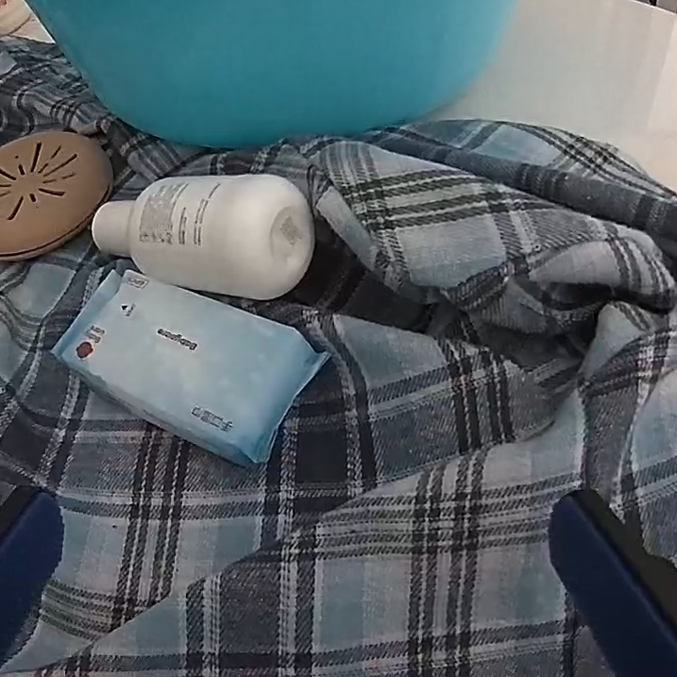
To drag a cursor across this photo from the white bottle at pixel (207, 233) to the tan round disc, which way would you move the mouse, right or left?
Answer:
left
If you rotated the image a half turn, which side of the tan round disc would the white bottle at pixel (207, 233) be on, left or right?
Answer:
left
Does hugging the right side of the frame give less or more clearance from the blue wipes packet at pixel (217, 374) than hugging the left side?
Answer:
more
